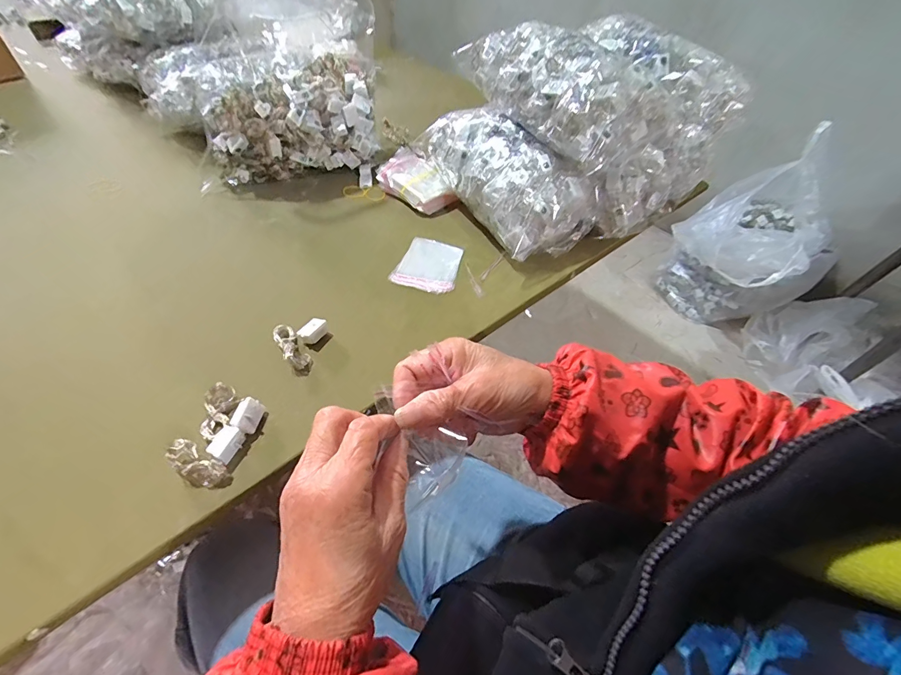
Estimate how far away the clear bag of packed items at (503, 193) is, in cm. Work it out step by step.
Edges: (450, 112), (571, 248)
Physical size ≈ 25.8 cm
Size in pixels = sqrt((571 - 450)^2 + (248 - 112)^2) = 182 px
Focal length ≈ 400 px
Depth = focal length * physical size / size in pixels = 400 * 25.8 / 182 = 56.7 cm
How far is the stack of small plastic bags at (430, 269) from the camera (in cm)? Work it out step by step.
Edges: (392, 271), (454, 288)
Physical size ≈ 8.2 cm
Size in pixels = sqrt((454 - 392)^2 + (288 - 271)^2) = 64 px
Depth = focal length * physical size / size in pixels = 400 * 8.2 / 64 = 51.2 cm
